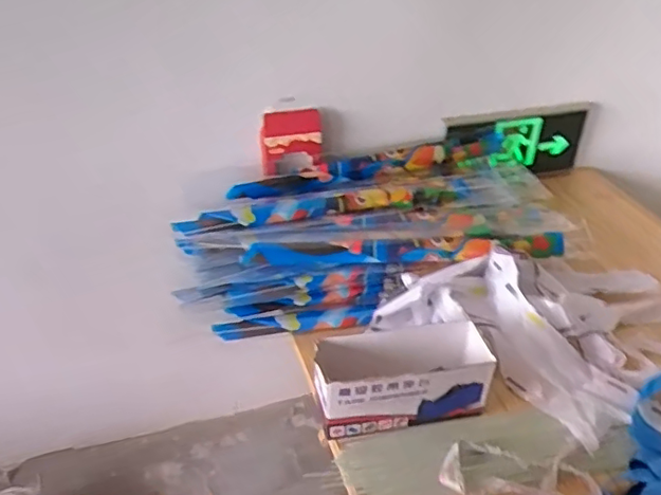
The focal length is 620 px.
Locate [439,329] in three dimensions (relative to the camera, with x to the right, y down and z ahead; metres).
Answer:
(0.142, 0.107, 0.808)

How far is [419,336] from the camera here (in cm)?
80.6

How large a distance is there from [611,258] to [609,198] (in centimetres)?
11.5

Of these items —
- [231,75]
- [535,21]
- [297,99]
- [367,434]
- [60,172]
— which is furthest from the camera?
[535,21]

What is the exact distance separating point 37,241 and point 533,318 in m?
0.664

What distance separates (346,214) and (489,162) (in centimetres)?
35.5

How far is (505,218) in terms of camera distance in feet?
3.420

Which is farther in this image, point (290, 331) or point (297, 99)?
point (297, 99)

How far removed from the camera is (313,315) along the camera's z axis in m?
0.924

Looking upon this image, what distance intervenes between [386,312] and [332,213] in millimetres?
217

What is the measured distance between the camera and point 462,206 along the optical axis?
105.0cm

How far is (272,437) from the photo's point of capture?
4.414ft

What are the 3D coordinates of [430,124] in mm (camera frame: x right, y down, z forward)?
(205, -252, 1268)

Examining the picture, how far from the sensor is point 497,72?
1.229 m

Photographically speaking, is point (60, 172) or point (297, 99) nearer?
point (60, 172)

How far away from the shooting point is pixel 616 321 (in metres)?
0.886

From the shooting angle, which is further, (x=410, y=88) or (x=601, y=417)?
(x=410, y=88)

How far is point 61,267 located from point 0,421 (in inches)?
17.59

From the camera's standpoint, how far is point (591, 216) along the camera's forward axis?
3.916 feet

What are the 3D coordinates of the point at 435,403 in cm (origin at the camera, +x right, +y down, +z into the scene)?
(13.0, 19.3, 76.5)

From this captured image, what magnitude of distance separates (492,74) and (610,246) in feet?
1.336

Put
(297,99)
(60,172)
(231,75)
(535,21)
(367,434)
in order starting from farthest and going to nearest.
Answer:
(535,21) > (297,99) > (231,75) > (367,434) > (60,172)

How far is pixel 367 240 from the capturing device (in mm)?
966
